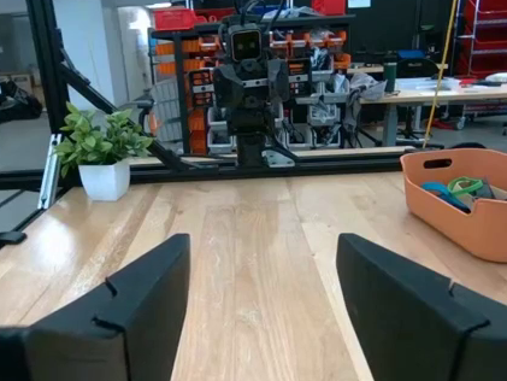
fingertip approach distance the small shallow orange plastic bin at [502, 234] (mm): 268
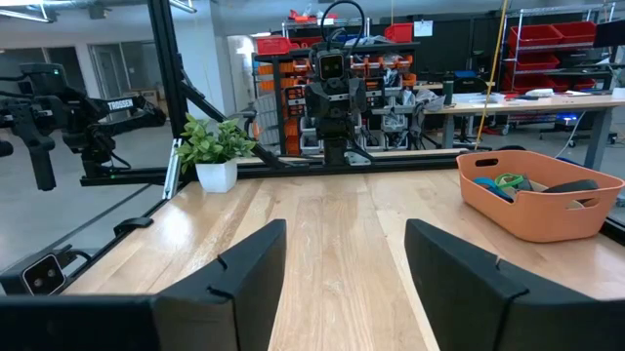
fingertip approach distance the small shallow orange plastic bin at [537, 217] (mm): 269
